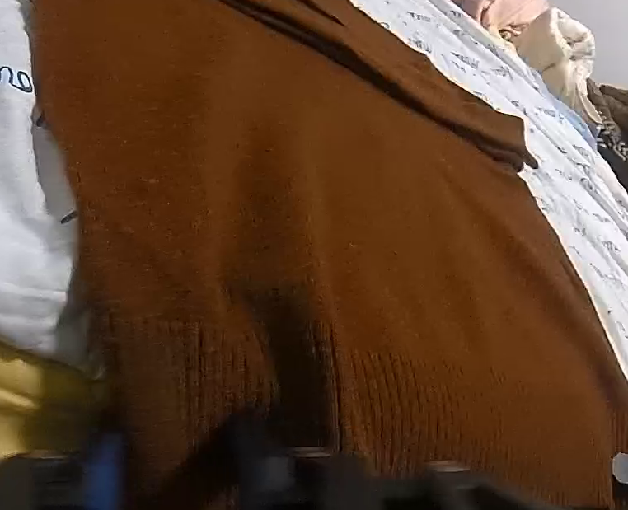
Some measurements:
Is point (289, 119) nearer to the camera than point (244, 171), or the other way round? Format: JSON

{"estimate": "point (244, 171)"}

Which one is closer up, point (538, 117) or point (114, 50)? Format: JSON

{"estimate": "point (114, 50)"}

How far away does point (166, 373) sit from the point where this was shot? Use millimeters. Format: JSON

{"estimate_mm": 140}

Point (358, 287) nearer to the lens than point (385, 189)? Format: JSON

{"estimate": true}

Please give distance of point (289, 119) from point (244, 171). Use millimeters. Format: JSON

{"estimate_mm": 69}

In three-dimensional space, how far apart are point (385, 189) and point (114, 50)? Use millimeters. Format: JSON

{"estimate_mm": 144}

